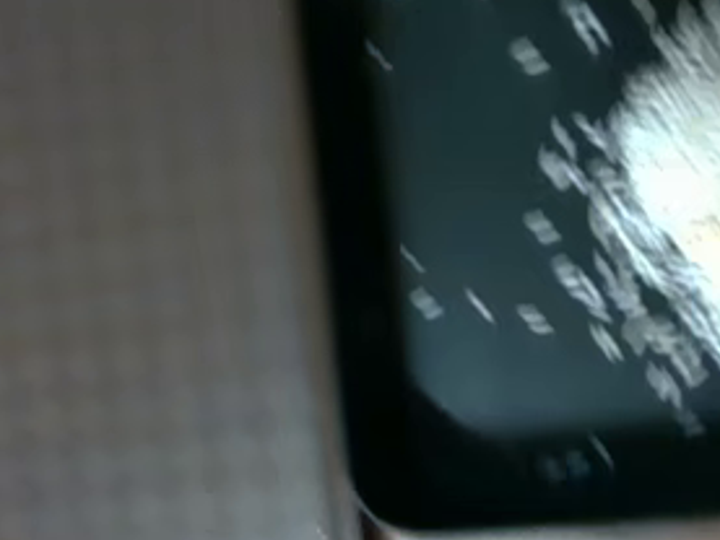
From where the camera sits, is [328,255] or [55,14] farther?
[55,14]

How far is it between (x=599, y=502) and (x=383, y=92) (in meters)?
0.14

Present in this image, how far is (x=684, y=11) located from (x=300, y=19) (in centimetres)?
11.7

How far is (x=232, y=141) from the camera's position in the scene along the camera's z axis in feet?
0.96

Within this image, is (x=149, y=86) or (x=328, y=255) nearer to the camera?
(x=328, y=255)

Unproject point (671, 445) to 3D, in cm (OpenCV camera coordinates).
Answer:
(9.5, 5.3, 24.3)

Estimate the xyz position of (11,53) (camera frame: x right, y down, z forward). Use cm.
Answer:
(-11.5, -7.3, 31.8)

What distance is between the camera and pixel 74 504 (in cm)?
30.9

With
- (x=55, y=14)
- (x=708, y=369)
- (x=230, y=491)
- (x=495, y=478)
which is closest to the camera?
(x=708, y=369)

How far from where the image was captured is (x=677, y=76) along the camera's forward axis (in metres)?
0.24

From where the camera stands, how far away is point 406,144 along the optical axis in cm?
27.2

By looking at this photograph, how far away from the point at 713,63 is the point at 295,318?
0.502 ft

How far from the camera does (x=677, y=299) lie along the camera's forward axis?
0.24 meters

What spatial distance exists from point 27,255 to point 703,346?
22.9 centimetres

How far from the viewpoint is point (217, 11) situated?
0.29m

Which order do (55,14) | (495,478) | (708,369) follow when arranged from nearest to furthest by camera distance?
(708,369) → (495,478) → (55,14)

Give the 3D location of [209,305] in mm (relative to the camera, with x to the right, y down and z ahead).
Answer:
(-48, 12, 293)

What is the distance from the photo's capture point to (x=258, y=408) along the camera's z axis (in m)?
0.29

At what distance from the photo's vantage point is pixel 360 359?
0.854 feet

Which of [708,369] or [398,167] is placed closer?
[708,369]

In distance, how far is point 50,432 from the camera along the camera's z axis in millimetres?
312

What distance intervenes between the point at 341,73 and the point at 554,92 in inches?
2.63

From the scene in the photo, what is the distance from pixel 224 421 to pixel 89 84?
0.12 metres
